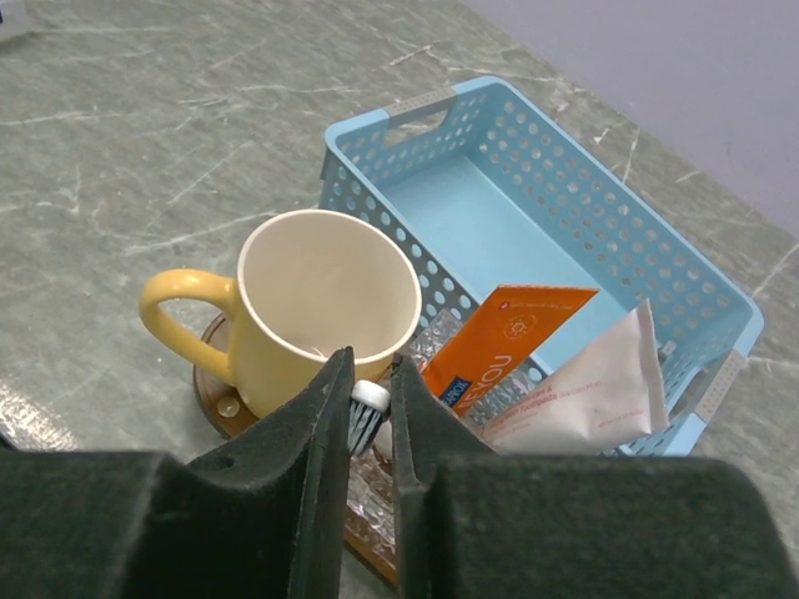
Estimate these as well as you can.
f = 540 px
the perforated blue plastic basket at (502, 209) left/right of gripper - right
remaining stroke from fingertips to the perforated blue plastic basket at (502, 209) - 0.30 m
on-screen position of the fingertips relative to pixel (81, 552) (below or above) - above
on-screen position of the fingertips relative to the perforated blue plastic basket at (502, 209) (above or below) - below
